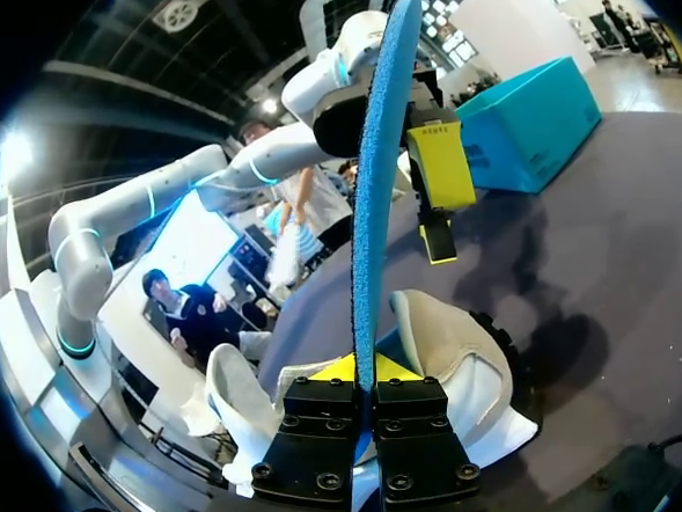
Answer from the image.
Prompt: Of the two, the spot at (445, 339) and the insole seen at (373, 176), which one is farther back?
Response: the spot at (445, 339)

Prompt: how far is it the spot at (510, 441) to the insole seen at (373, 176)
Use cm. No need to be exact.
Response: 16 cm

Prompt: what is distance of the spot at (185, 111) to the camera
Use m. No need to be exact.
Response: 3.97 m

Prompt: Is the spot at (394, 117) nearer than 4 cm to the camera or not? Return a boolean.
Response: false

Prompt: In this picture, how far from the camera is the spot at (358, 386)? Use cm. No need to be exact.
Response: 9 cm

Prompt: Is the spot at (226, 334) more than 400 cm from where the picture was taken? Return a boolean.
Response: false

